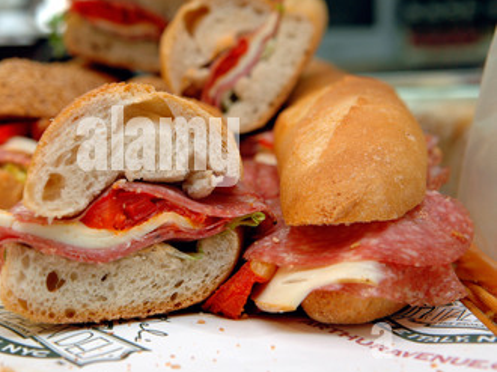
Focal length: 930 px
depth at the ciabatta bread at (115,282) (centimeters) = 33.2
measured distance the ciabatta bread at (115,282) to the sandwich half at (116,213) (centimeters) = 2.5
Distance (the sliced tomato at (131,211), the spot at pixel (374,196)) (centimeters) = 8.5
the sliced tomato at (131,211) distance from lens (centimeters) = 33.1
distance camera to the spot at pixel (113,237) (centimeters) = 32.7
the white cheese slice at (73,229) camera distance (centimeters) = 32.5
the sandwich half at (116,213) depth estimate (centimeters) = 33.0
